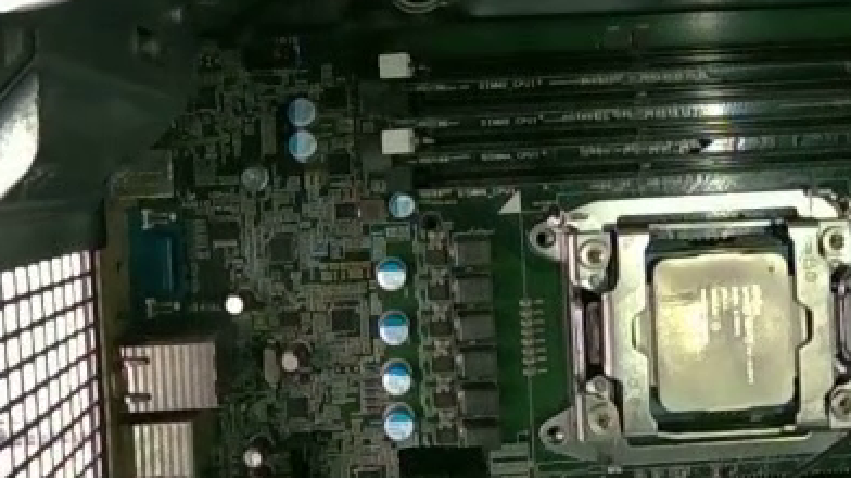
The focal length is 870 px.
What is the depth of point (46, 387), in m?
0.175
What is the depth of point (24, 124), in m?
0.111
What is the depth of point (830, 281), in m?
0.244
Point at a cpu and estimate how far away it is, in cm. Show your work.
Position in the image: (734, 335)
Edge pixels: (726, 248), (726, 413)
Span in the image = 413 − 248 = 165 px
Actual span ≈ 4.6 cm
Distance = focal length × actual span / span in the image = 870 × 4.6 / 165 = 24.3 cm
